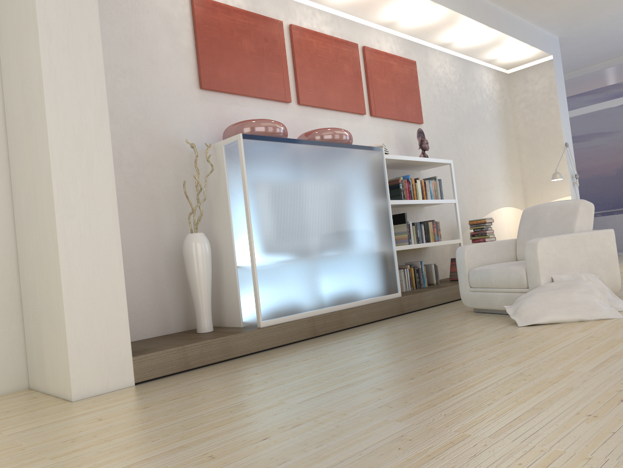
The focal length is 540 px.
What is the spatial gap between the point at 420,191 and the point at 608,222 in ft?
23.6

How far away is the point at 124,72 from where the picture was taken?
4039mm

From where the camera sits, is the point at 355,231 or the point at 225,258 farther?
the point at 355,231

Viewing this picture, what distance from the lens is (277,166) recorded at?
409 cm

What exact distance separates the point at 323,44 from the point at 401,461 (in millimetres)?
4782

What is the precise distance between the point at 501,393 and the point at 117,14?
3.70 meters

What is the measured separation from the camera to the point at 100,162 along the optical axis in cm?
311

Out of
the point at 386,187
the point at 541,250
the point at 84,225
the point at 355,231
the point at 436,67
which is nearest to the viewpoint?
the point at 84,225

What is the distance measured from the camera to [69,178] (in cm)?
297

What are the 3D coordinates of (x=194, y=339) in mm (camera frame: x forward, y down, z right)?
(3578, 700, -773)

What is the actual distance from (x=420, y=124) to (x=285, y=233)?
133 inches

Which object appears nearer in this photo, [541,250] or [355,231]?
[541,250]

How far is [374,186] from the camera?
4.88 meters

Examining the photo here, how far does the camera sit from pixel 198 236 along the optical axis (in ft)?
12.8

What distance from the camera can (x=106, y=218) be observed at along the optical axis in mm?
3095

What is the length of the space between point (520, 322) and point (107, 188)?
2790 millimetres

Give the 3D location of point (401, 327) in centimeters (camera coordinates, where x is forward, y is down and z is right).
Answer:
(419, 73, 70)

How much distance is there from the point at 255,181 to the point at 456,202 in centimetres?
314

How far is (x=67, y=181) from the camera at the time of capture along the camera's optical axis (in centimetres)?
297

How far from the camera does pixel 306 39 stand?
5.41 meters

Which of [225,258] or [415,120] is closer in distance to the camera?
[225,258]

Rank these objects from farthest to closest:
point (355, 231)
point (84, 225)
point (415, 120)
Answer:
point (415, 120) → point (355, 231) → point (84, 225)

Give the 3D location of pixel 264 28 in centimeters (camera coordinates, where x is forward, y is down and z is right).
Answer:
(502, -191, -44)
